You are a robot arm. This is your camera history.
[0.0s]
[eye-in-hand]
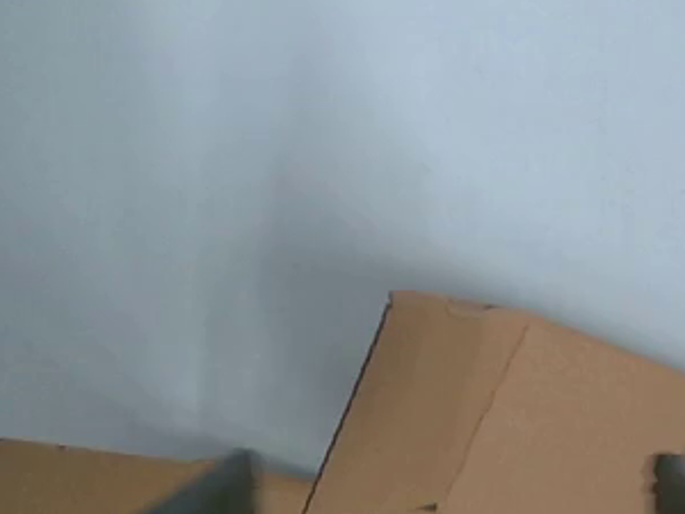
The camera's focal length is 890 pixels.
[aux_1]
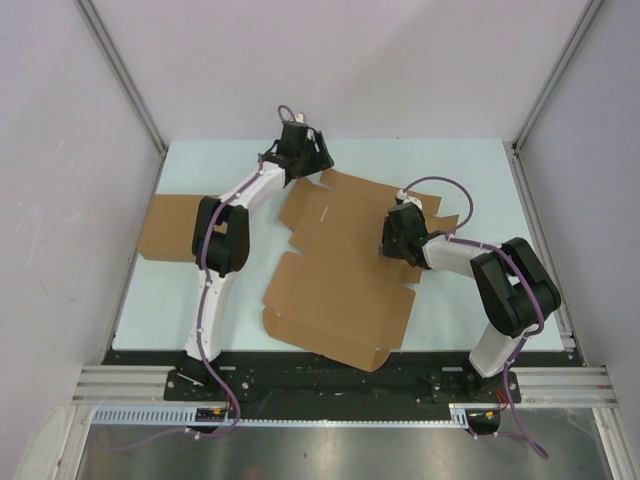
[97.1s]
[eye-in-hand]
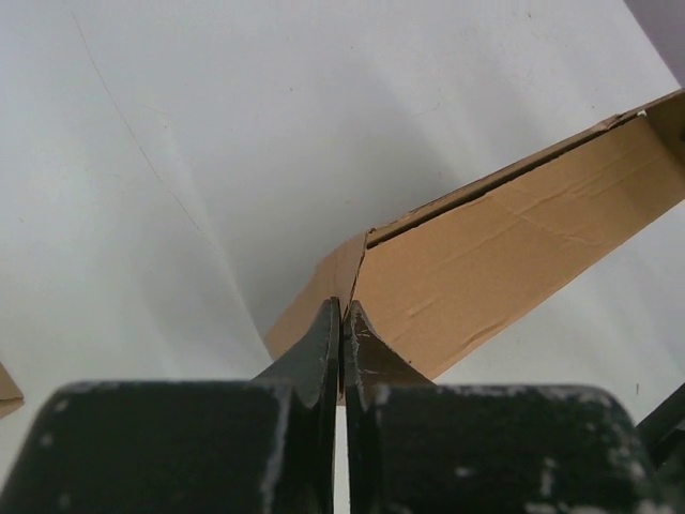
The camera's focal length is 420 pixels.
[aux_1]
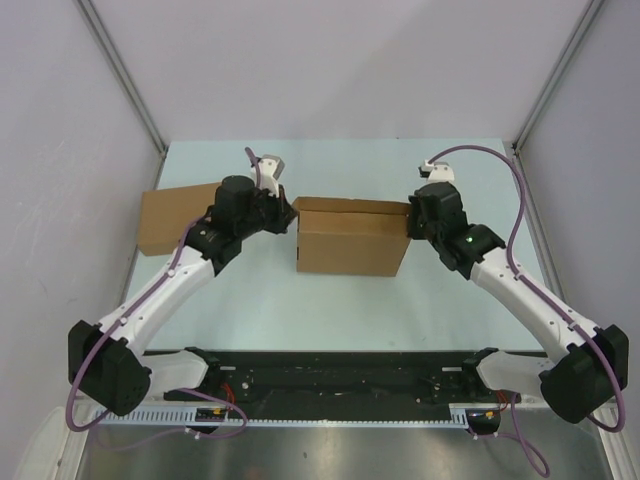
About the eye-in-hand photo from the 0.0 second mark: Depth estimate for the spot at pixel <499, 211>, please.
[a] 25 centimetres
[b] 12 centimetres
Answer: [a]
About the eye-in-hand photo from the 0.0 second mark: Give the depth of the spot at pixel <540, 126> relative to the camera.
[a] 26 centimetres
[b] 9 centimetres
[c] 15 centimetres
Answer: [a]
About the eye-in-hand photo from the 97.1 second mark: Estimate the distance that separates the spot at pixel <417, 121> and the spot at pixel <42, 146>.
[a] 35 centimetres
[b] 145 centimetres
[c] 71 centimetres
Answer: [a]
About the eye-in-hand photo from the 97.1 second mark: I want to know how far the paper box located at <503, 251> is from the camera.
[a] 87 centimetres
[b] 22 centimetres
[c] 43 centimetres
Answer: [b]
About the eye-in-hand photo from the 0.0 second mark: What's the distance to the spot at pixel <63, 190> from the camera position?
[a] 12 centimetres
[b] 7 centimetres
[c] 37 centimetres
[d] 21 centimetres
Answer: [d]
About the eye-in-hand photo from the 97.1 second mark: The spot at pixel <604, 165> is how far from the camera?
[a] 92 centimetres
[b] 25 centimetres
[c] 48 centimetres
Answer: [b]
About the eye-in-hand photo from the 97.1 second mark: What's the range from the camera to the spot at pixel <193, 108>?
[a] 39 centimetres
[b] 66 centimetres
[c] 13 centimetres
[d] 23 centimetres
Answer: [a]
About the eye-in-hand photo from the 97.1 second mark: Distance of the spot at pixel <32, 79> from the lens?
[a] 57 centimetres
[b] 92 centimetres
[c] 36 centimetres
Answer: [c]
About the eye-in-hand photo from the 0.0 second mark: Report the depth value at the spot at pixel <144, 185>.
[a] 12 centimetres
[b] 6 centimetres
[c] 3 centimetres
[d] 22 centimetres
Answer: [d]
